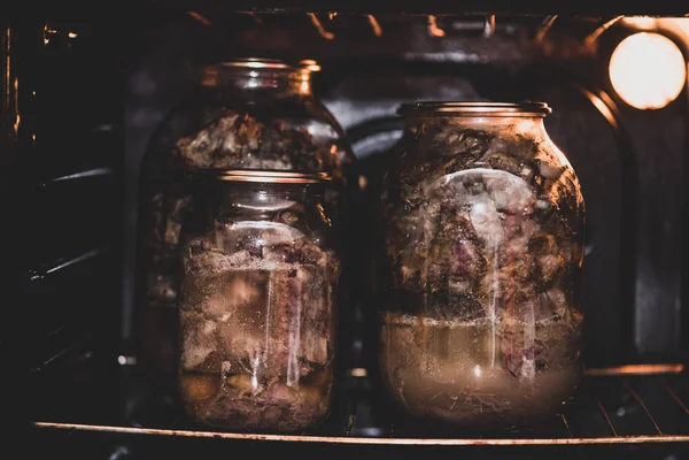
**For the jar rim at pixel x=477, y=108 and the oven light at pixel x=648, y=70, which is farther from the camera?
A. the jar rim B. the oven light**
B

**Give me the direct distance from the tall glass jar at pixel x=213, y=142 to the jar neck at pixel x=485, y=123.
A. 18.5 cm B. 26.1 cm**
A

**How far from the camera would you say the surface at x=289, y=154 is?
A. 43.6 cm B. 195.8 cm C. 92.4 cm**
C

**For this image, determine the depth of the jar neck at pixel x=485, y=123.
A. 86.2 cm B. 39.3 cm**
A

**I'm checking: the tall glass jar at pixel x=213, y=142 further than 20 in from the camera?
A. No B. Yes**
B

